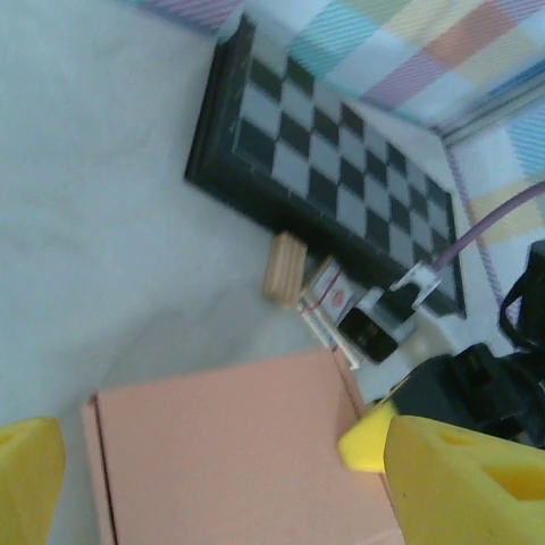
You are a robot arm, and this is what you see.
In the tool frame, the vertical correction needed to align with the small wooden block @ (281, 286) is 9.9 cm down.
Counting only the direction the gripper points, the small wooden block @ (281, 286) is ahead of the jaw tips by 25.9 cm.
